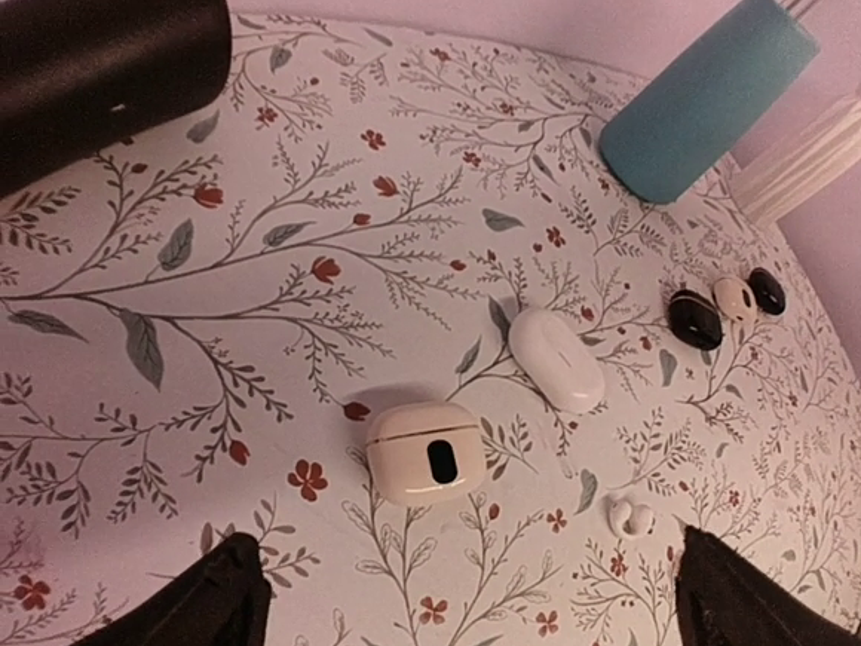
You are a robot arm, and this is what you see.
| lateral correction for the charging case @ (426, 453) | left |
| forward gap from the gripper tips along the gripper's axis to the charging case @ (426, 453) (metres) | 0.097 |
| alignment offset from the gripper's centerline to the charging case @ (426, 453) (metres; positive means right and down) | -0.019, 0.055 |
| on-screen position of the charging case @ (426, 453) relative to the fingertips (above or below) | above |
